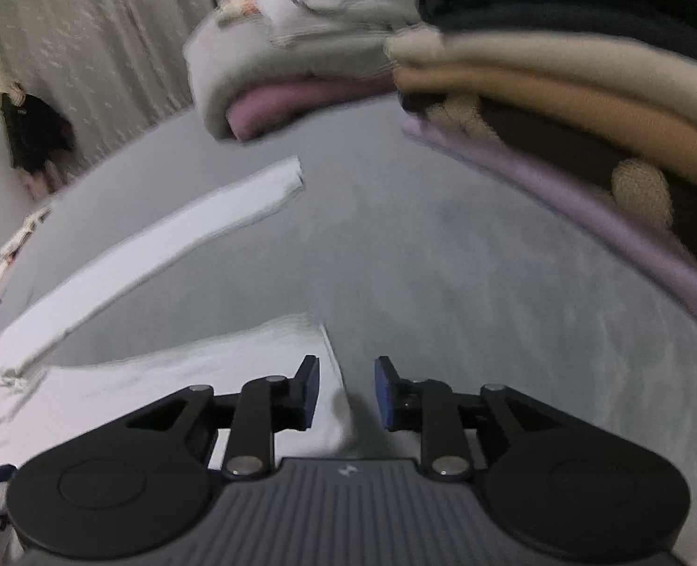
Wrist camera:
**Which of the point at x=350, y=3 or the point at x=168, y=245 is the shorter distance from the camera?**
point at x=168, y=245

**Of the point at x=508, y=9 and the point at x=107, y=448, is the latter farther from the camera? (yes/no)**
No.

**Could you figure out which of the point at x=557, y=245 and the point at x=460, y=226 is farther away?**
point at x=460, y=226

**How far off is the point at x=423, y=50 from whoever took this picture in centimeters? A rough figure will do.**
25

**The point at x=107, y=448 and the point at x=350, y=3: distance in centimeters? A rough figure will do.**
63

